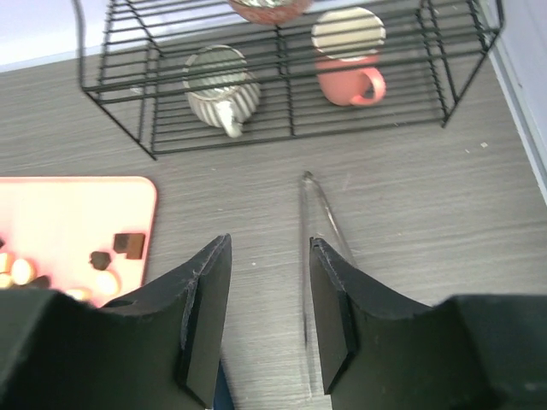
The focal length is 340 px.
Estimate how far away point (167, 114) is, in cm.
53.3
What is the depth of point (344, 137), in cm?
47.8
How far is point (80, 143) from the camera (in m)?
0.540
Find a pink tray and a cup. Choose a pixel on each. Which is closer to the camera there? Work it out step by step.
Pink tray: pixel (55, 219), depth ≈ 49.8 cm
Cup: pixel (225, 104), depth ≈ 42.4 cm
Depths: 42.4 < 49.8
Closer: cup
